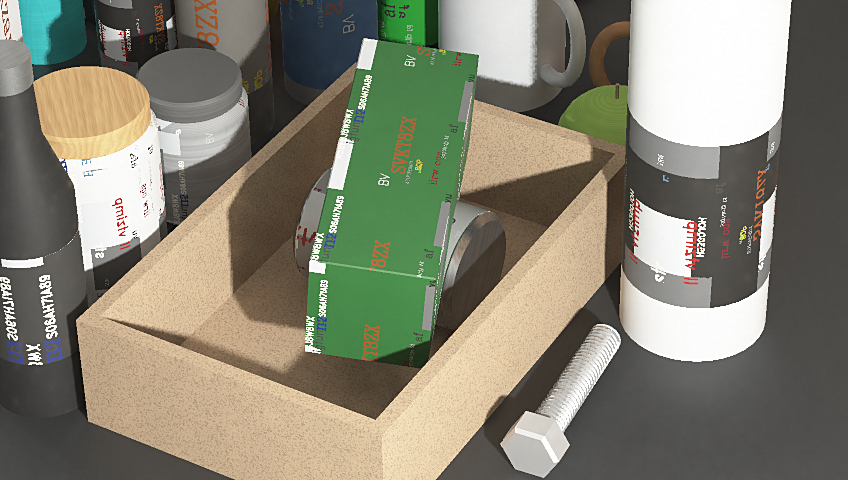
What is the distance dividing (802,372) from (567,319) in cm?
14.4

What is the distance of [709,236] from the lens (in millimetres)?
1508

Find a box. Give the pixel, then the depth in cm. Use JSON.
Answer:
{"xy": [391, 204], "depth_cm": 148.2}

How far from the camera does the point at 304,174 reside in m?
1.652

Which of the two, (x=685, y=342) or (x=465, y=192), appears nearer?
(x=685, y=342)

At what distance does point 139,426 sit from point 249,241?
0.161 metres

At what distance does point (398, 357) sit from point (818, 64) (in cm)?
46.8

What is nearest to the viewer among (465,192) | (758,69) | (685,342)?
(758,69)

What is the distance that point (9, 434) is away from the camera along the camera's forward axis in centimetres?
152.1

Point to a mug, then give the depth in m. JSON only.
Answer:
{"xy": [515, 47], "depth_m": 1.742}

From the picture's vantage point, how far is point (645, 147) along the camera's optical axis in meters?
1.492

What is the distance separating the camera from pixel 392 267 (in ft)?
4.750

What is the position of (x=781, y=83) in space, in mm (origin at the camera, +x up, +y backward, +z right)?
(87, -1476, 199)

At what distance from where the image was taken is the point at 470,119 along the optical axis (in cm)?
159.1

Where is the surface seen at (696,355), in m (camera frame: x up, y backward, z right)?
(-0.068, -1.561, 0.161)

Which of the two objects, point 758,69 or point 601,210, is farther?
point 601,210

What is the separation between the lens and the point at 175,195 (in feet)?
5.431

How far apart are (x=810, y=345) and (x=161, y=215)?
0.393m

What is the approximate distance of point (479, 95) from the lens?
1.768 m
